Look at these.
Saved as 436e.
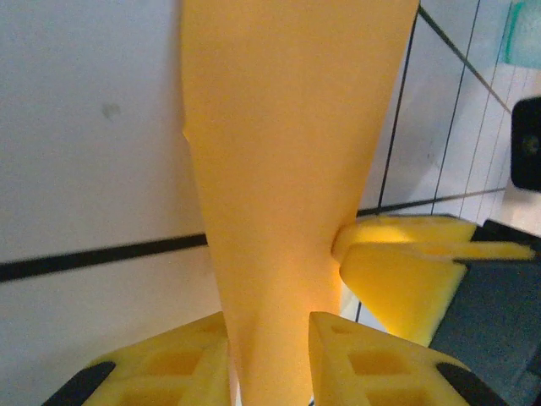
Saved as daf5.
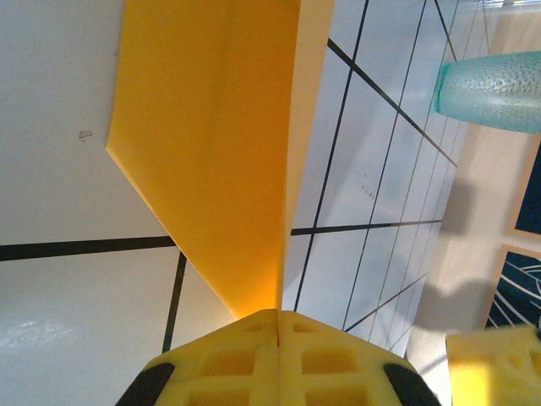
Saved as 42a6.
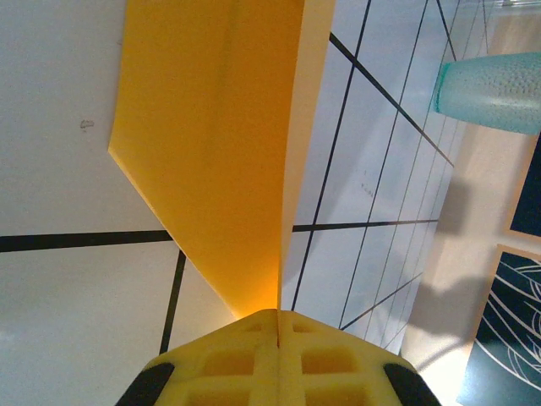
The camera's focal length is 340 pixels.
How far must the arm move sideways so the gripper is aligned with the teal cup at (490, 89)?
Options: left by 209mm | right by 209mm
right by 209mm
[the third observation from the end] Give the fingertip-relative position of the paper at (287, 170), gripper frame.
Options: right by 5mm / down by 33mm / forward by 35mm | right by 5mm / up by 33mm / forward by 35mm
right by 5mm / up by 33mm / forward by 35mm
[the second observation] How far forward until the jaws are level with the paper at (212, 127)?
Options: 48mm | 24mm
48mm
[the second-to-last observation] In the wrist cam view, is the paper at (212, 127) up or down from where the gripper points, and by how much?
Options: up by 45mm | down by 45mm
up by 45mm
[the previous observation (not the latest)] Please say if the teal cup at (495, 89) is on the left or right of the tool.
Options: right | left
right
